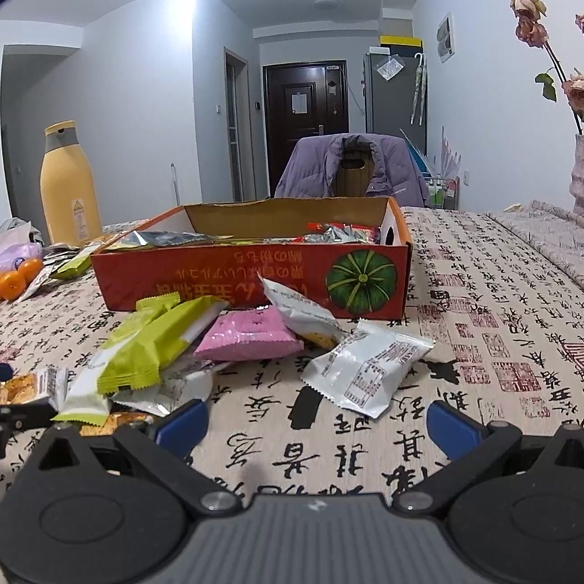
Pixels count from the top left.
Teleop here, how wide is the white packet seen at <370, 363> so I can set the jaws?
5.0 cm wide.
I want to know how far the purple jacket seen at <315, 167> is from the camera.
Its depth is about 119.9 cm.
